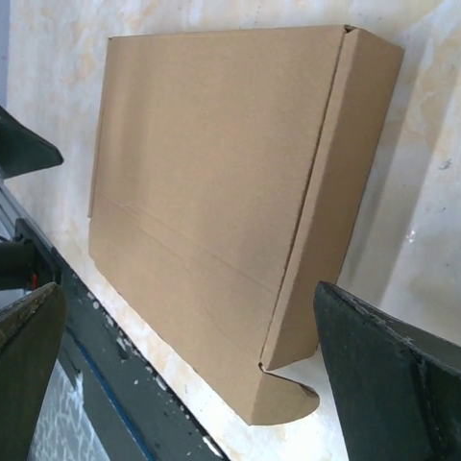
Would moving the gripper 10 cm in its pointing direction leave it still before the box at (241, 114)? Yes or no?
no
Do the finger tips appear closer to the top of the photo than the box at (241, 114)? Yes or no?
no
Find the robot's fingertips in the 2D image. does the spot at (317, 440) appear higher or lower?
lower
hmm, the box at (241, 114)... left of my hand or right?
right
